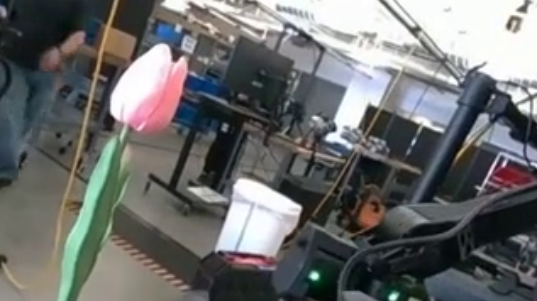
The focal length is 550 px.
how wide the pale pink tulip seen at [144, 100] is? About 3.2 centimetres, judging by the image.
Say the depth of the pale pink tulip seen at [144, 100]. 26.0 centimetres or so.
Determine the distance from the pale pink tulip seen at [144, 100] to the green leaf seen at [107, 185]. Just about 4.4 centimetres.
